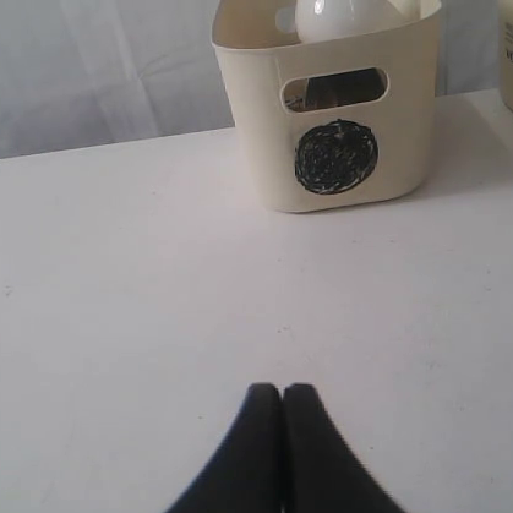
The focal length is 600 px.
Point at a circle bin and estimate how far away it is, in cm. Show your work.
Location: (347, 146)
Endpoints: (232, 105), (434, 105)
Size in the image = 434 - 232 = 202 px
True size ~ 15.8 cm
Depth = focal length * true size / size in the image = 600 * 15.8 / 202 = 46.9 cm
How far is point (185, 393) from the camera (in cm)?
35.9
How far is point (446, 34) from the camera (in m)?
0.70
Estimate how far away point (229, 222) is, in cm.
52.7
